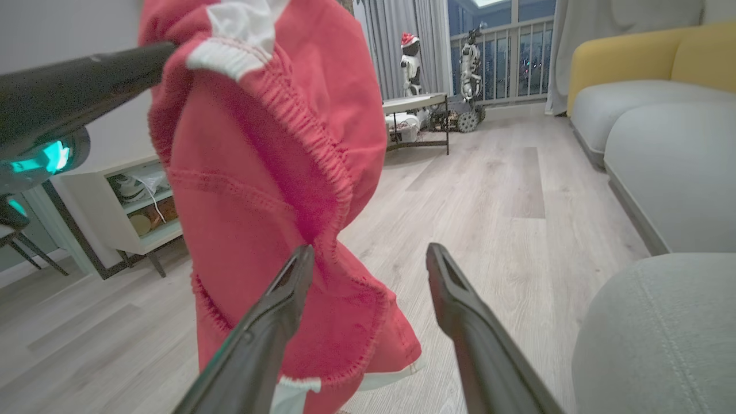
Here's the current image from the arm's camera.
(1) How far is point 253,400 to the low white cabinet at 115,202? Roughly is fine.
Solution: 152cm
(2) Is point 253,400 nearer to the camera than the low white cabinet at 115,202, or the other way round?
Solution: point 253,400
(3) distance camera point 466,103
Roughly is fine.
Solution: 298cm
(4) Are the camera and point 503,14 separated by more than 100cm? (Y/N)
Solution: Y
